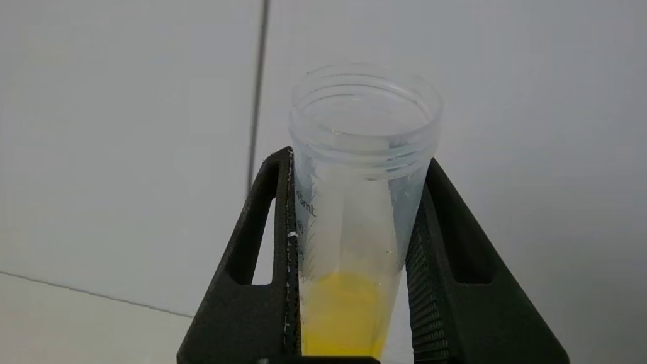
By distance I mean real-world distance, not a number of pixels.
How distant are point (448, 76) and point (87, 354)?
39.7 centimetres

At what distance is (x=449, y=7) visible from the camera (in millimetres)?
237

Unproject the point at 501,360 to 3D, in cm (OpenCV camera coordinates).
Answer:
(2.8, 2.8, 6.6)

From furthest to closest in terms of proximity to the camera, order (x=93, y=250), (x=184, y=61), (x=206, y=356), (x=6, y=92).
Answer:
1. (x=93, y=250)
2. (x=6, y=92)
3. (x=184, y=61)
4. (x=206, y=356)

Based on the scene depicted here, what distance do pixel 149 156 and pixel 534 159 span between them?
0.29 metres

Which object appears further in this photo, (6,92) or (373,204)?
(6,92)

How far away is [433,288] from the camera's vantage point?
0.08m

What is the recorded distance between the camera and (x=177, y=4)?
0.25m

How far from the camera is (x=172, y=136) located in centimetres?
31.0

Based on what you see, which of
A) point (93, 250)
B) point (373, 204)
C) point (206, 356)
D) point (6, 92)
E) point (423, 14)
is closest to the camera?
point (206, 356)

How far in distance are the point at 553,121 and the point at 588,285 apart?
159mm

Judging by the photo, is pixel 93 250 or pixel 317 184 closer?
pixel 317 184

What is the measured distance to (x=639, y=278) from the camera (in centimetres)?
33.0

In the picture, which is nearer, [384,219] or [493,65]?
[384,219]

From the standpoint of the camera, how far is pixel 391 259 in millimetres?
105

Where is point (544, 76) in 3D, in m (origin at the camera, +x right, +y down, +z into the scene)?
(0.135, -0.065, 0.252)

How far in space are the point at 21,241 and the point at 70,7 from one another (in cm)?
26.4

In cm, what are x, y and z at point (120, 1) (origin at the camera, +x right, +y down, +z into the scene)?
(-13.1, -11.6, 25.8)

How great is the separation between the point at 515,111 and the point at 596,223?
0.12 meters

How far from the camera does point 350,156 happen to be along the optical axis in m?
0.09

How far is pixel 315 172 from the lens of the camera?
0.09 m

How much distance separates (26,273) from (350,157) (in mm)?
487

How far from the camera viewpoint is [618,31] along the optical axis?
0.23m
